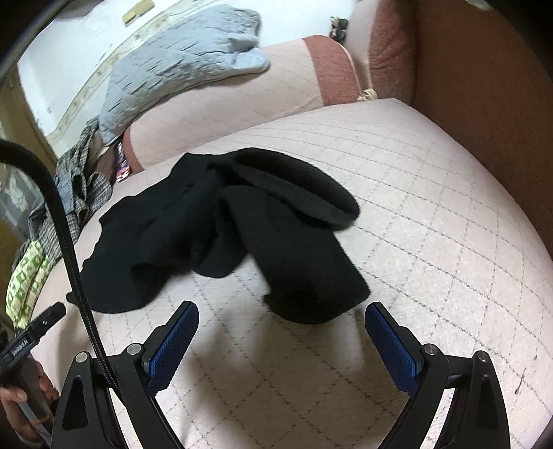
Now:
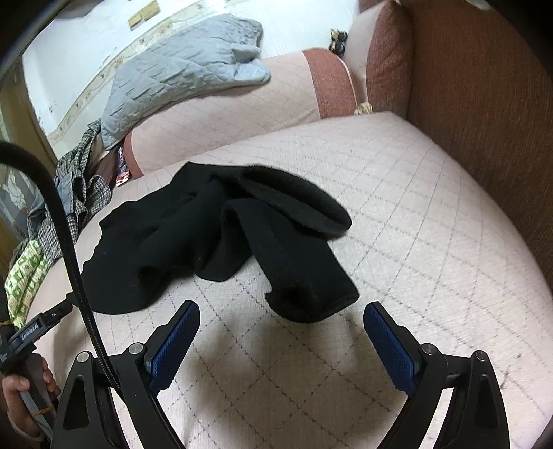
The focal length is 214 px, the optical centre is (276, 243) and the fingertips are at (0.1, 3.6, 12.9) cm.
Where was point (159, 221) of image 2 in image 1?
[157, 215]
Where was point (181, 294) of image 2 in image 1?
[178, 292]
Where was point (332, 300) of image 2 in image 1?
[339, 299]
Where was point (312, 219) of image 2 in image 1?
[317, 208]
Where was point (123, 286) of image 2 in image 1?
[122, 284]
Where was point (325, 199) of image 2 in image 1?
[329, 185]
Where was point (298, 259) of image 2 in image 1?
[303, 252]
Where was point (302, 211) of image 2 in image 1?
[306, 199]
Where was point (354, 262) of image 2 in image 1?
[364, 255]
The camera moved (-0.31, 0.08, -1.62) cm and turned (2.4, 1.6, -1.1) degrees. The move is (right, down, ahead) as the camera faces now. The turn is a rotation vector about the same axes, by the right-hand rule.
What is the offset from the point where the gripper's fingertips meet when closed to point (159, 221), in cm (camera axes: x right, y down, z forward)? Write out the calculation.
Match in image 1: (157, 215)
Lens distortion: too large to triangulate
Estimated depth ≈ 27.3 cm
Right of the camera ≈ -16.8 cm
Down from the camera ≈ -3.1 cm
Offset = (right, down, depth) - fingertips = (-16.8, -3.1, 27.3) - (0.1, 3.6, 12.9) = (-16.9, -6.7, 14.4) cm
Would the fingertips close on that exact spot? no
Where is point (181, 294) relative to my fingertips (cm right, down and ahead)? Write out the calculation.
Match in image 1: (178, 292)
Lens distortion: small
Without the rotation = (178, 292) rotated by (-2.4, -1.6, 1.1) degrees = (169, 300)
Parallax in x = 169 - 181 = -12 px
Pixels from centre = 169 - 276 = -107 px
Depth = (focal length × move right - pixels from centre × move ahead) / parallax = (214 × (-0.31) - (-107) × (-1.62)) / (-12) = (-66.34 - 173.34) / (-12) = -239.68 / (-12) = 20.0 cm
Right of the camera ≈ -9.8 cm
Down from the camera ≈ 5.3 cm
Offset = (right, down, depth) - fingertips = (-9.8, 5.3, 20.0) - (0.1, 3.6, 12.9) = (-9.9, 1.7, 7.1) cm
Would the fingertips close on that exact spot? no
